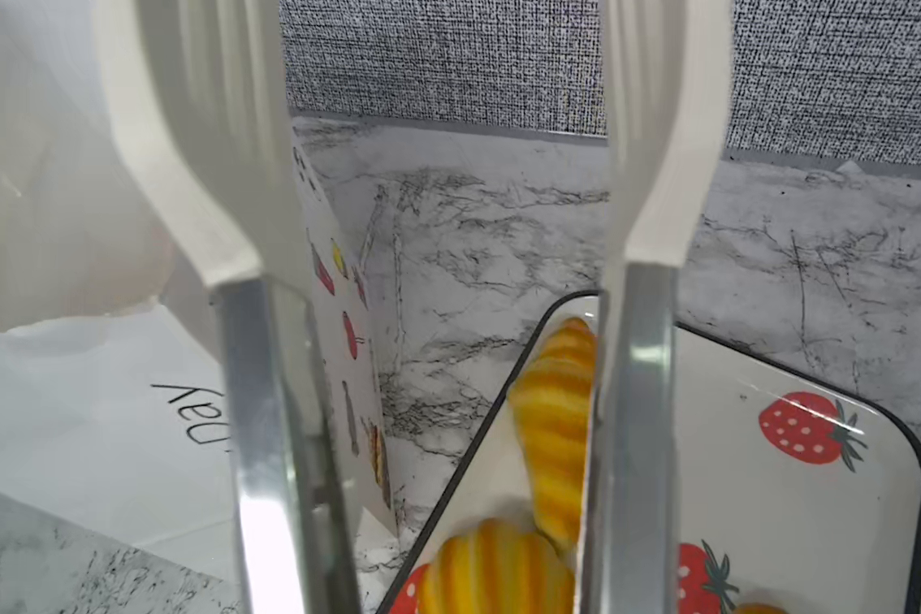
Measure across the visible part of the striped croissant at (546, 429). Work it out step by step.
True size ≈ 12.7 cm
Endpoints: (538, 527), (556, 330)
Size in the image = √((556 - 538)² + (527 - 330)²) = 198 px
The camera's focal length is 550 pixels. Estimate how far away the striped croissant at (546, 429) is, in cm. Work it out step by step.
Depth = focal length × true size / size in the image = 550 × 12.7 / 198 = 35.3 cm
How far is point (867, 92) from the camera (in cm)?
48.6
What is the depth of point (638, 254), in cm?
6.0
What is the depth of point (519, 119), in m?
0.601
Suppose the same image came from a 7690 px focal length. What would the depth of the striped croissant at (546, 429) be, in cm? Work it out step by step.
Depth = focal length × true size / size in the image = 7690 × 12.7 / 198 = 493.2 cm
